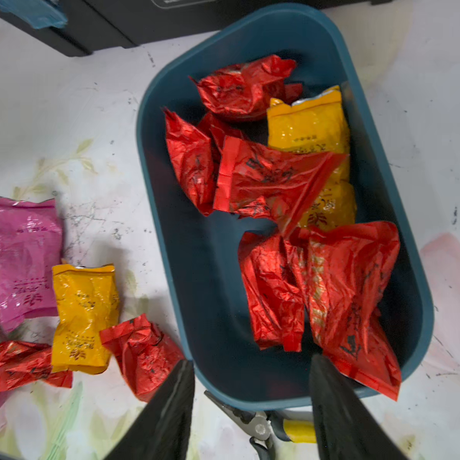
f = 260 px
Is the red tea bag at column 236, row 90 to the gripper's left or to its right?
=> left
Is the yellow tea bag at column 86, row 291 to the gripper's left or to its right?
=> left
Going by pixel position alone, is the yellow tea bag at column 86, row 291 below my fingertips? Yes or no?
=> no
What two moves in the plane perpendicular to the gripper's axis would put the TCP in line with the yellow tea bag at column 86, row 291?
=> 16.6cm to the left and 8.4cm down
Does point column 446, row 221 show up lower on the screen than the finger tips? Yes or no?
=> no
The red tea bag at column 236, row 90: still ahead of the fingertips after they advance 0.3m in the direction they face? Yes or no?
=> no
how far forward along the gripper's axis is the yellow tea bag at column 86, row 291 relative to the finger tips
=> around 14.0cm
